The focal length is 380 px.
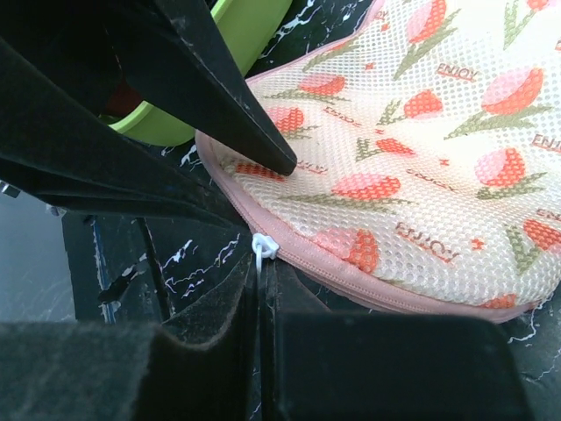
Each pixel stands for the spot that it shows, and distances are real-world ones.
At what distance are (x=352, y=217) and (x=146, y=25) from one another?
84 mm

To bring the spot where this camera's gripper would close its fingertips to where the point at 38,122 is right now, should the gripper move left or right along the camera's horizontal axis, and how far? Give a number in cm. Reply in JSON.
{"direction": "left", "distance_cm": 4.3}

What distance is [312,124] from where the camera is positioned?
190 mm

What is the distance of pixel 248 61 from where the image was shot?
0.374 metres

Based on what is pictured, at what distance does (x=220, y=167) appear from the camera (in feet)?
0.480

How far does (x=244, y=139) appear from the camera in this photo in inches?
5.30

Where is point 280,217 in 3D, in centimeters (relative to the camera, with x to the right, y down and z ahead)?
(0.0, 0.3, 12.8)

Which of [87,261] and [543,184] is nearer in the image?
[543,184]

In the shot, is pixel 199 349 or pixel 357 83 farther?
pixel 357 83

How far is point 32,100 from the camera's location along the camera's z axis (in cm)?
7.7

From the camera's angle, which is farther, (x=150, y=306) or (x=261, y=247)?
(x=150, y=306)

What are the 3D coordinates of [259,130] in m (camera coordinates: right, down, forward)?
(-0.007, -0.027, 0.131)

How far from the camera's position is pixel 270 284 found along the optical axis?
108 millimetres

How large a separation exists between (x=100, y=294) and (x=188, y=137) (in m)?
0.178

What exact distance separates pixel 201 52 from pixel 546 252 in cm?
13.5

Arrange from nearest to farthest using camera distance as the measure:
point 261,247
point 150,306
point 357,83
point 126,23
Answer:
point 126,23
point 261,247
point 357,83
point 150,306

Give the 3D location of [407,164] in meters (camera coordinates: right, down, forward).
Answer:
(0.058, -0.021, 0.174)

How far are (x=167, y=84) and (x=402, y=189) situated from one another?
9.3 centimetres

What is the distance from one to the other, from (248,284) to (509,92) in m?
0.172

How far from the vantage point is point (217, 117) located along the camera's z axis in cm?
12.8

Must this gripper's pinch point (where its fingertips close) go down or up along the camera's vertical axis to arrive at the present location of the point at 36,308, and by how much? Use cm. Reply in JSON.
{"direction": "down", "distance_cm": 10.3}

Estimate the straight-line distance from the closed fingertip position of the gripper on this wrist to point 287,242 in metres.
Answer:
0.029

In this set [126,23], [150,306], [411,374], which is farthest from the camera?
[150,306]

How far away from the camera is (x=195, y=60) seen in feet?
0.356

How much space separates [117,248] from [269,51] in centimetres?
26.5

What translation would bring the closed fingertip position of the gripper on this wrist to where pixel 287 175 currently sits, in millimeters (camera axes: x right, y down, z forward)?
(10, -32, 0)

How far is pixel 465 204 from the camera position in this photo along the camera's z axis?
146 millimetres
